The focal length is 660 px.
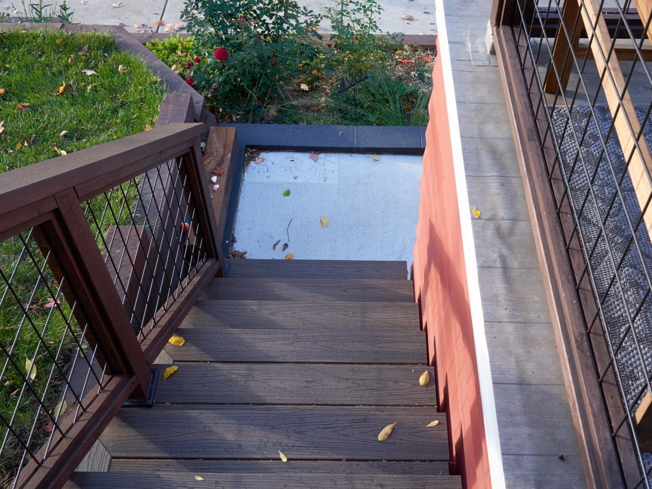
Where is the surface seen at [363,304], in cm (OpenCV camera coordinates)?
(20, 32, 357)

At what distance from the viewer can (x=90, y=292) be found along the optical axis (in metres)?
2.09

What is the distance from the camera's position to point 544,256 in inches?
78.2

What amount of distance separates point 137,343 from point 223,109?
338 centimetres

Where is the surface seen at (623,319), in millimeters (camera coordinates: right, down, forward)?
(929, 233, 2045)

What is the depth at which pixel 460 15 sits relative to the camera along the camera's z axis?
304cm

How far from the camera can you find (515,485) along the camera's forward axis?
65.0 inches

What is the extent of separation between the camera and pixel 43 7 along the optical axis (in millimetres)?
6402

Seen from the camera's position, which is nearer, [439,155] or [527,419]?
[527,419]

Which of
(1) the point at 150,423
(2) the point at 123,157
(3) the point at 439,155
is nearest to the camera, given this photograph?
(2) the point at 123,157

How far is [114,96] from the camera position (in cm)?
496

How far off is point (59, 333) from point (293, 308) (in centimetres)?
115

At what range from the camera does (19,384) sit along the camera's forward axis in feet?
10.3

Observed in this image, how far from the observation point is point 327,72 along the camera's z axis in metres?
5.81

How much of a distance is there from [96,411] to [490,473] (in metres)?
1.30

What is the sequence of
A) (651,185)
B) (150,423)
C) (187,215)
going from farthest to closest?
1. (187,215)
2. (150,423)
3. (651,185)

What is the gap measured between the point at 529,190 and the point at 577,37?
73cm

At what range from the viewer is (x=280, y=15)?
20.4 feet

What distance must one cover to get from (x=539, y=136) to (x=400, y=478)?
128cm

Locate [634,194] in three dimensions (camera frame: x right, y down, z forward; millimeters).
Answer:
(1200, -195, 2514)

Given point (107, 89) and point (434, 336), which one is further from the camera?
point (107, 89)

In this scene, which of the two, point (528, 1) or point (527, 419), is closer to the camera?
point (527, 419)

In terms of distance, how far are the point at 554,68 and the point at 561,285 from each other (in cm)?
85
